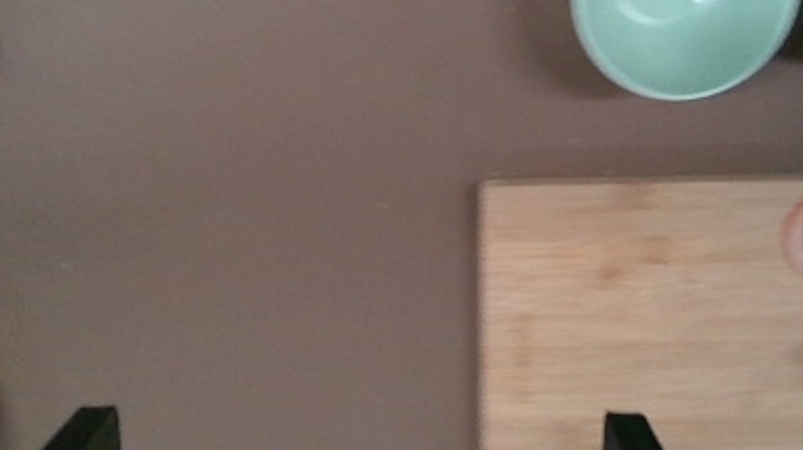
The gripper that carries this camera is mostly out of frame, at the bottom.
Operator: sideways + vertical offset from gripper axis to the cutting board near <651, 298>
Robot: 163 mm right / 90 mm down.
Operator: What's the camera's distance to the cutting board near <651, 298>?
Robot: ~532 mm.
